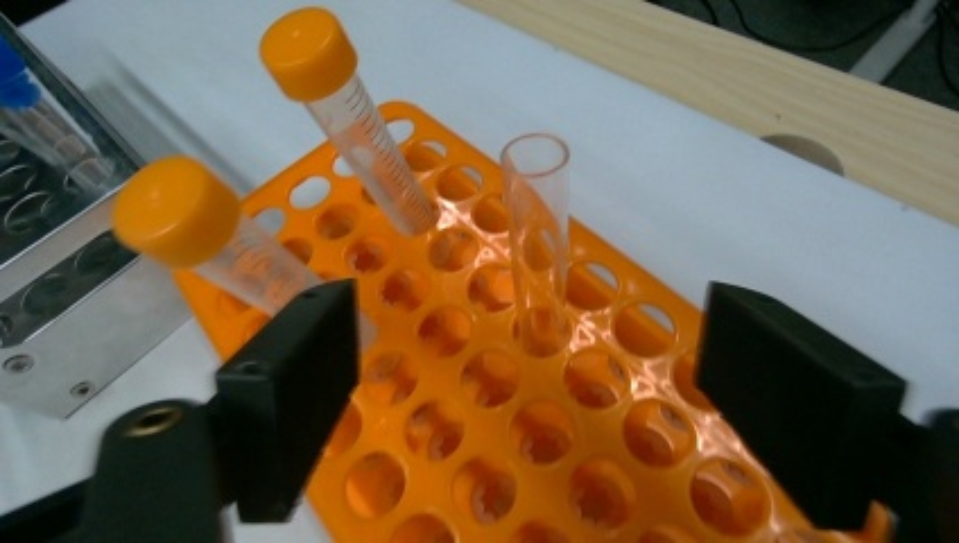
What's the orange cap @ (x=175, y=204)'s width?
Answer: 2.2 cm
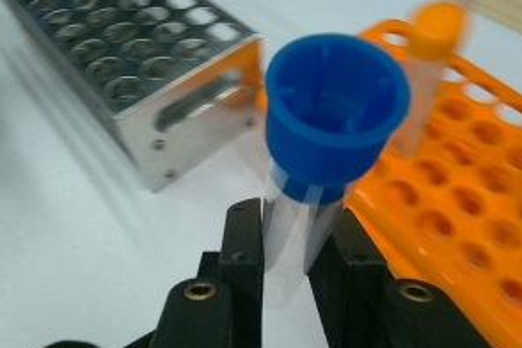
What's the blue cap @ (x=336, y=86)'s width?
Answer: 1.9 cm
